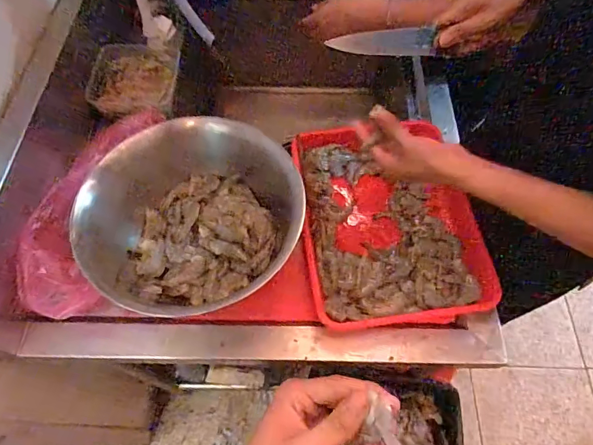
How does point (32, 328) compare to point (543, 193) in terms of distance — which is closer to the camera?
point (543, 193)

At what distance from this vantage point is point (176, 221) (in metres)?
0.639

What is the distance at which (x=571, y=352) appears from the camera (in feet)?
4.649

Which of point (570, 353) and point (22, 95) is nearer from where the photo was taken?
point (22, 95)

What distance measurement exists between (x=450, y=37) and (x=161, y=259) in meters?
0.516

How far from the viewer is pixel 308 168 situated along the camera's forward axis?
717 mm

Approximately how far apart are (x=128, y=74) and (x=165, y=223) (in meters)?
0.356

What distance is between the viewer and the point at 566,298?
4.904 feet

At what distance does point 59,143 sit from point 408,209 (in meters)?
0.590

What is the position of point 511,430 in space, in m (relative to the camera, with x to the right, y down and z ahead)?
(0.699, 0.676, 1.297)

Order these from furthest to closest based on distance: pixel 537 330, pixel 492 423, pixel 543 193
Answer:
1. pixel 537 330
2. pixel 492 423
3. pixel 543 193

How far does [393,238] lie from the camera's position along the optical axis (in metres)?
0.655

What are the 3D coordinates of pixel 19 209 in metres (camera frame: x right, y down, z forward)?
(-0.400, -0.018, 0.589)

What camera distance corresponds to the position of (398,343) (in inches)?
23.44

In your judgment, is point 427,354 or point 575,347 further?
point 575,347

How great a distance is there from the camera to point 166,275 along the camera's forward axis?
1.986ft

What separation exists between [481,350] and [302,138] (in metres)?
0.444

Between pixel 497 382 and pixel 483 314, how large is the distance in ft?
3.034

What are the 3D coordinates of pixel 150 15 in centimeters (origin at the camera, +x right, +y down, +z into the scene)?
(-28.8, -40.7, 80.1)

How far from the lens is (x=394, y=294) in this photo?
611 millimetres

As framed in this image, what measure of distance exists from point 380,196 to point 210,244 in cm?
30.1

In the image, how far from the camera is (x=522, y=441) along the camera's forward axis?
128.4 cm

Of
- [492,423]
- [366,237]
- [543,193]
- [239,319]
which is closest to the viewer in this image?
[543,193]
